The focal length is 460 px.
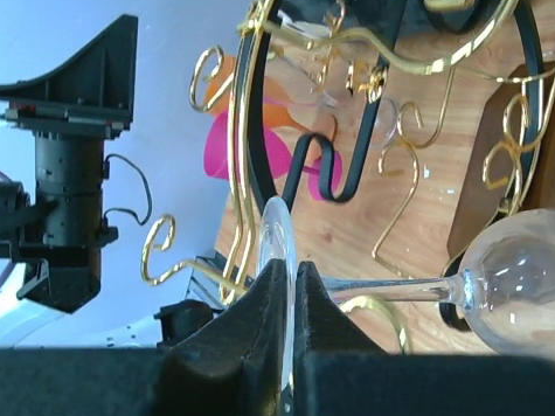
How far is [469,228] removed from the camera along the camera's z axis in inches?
16.14

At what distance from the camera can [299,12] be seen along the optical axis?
49.2 cm

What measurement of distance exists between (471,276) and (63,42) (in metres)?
0.80

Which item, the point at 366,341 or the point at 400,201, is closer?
the point at 366,341

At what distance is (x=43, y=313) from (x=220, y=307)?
15.39 inches

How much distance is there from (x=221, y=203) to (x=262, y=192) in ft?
2.46

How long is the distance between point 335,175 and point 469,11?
0.27 meters

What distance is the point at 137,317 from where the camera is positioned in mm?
938

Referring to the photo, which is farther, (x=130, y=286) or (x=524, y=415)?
(x=130, y=286)

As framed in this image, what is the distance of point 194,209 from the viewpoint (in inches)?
37.17

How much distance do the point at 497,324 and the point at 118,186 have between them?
794 mm

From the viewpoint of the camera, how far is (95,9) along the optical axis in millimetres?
790

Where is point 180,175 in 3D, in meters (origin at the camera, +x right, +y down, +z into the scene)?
(-0.190, -0.063, 0.917)

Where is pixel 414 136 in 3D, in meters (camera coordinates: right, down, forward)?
(0.157, -0.083, 0.513)

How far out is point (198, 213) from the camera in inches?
37.37

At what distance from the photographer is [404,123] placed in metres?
0.53

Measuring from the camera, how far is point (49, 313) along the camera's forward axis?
476 mm

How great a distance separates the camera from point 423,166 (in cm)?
49.3

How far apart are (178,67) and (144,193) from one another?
247 mm

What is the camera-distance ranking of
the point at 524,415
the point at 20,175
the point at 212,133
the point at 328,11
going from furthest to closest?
the point at 20,175, the point at 212,133, the point at 328,11, the point at 524,415

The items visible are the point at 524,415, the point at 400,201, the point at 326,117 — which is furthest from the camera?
the point at 326,117

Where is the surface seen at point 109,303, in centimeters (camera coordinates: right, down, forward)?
(-32.6, 18.6, 90.6)

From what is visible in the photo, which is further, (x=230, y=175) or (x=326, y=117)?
(x=326, y=117)
